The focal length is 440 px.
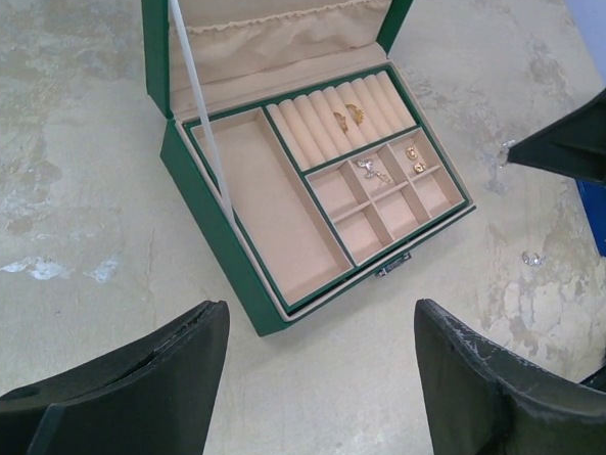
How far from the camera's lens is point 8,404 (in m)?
0.07

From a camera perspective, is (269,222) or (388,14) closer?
(269,222)

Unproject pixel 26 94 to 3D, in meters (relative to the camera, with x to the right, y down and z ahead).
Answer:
(-0.207, -0.100, 0.349)

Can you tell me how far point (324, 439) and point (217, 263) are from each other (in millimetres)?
166

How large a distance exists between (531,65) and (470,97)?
163 mm

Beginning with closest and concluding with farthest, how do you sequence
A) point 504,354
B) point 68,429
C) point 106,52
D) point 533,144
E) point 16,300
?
point 68,429, point 504,354, point 16,300, point 533,144, point 106,52

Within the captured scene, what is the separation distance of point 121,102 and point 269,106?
12.3cm

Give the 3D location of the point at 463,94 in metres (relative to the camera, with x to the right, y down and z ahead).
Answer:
(0.204, -0.168, 0.542)

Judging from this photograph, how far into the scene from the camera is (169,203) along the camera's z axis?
363 millimetres

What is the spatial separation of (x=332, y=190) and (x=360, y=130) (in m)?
0.07

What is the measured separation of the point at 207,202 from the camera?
32.8 cm

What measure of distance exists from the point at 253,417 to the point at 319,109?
0.834 feet

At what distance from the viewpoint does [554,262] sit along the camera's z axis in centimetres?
51.3

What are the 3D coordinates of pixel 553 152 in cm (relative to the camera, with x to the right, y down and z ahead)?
(19.8, -5.9, 33.0)

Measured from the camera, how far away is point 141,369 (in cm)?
8.8

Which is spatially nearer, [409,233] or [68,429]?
[68,429]

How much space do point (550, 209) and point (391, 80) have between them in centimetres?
28.6

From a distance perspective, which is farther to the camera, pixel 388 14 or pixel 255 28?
pixel 388 14

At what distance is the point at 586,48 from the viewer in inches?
27.61

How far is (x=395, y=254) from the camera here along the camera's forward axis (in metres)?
0.35

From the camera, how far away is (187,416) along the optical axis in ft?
0.36

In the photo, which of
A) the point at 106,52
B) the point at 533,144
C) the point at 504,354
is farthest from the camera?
the point at 106,52

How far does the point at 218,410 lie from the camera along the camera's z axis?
32.8 cm
